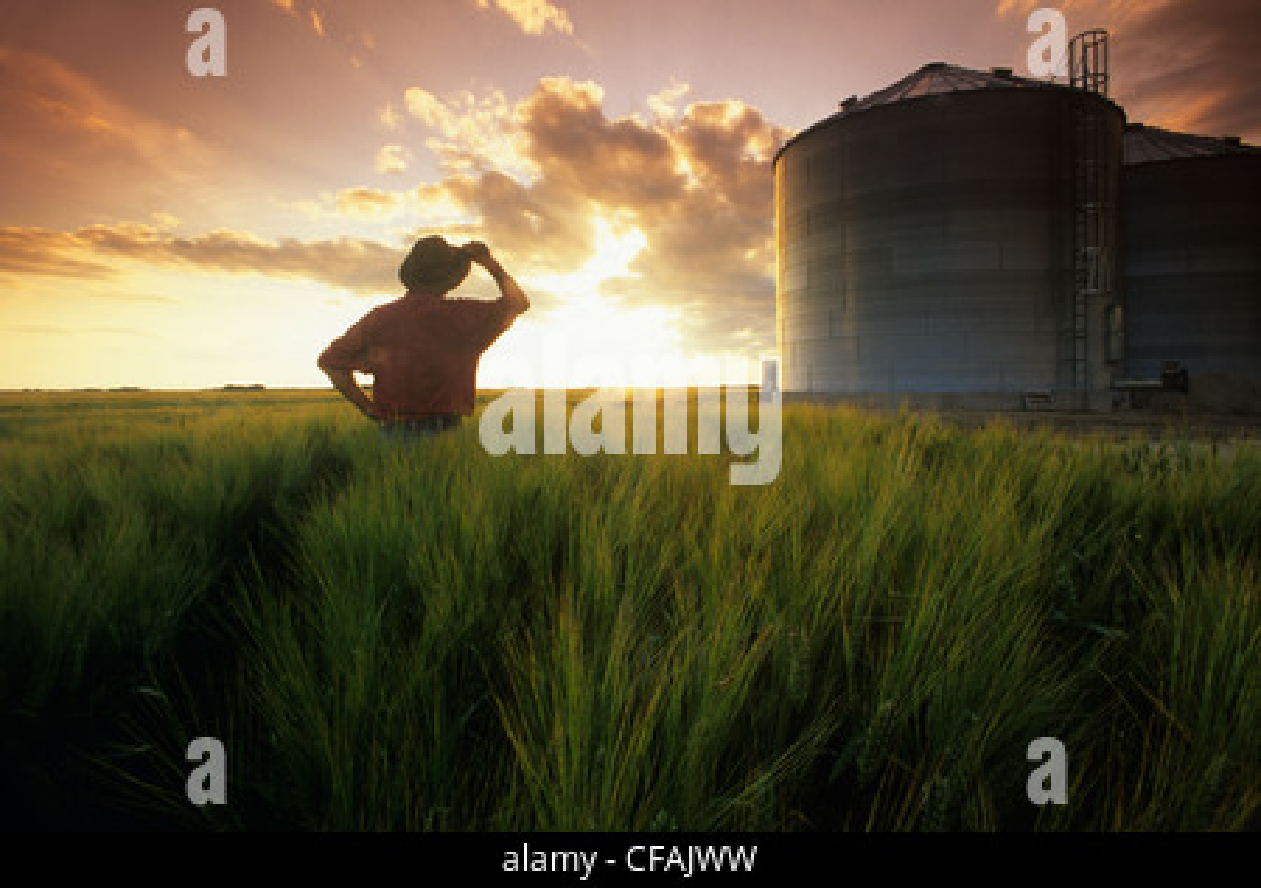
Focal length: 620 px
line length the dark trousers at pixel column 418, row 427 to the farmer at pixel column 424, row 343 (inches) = 15.7
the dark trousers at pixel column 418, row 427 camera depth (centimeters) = 295.2
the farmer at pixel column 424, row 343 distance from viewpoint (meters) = 2.898
